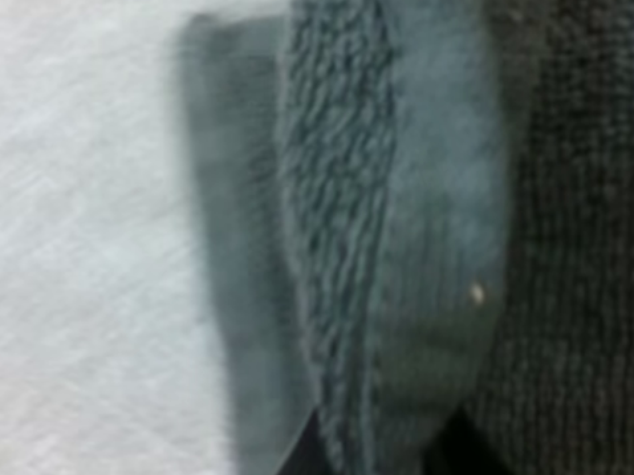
**Question:** Looking from the camera, how much further away is point <77, 177> than point <553, 419>?
A) 7.7 cm B) 16.1 cm C) 3.7 cm
**Answer:** A

**Question:** Quick one: how much further out is point <165, 311> than point <507, 5>?
A) 35.4 cm B) 17.0 cm C) 8.2 cm
**Answer:** C

**Question:** How far is point <60, 202> from me, looking through this camera?
A) 14.0 cm B) 8.2 cm C) 24.1 cm D) 4.8 cm
**Answer:** C

**Question:** How much is the distance from point <553, 419> to point <165, 340>?
A) 11.2 cm B) 49.3 cm C) 5.4 cm D) 23.5 cm
**Answer:** A

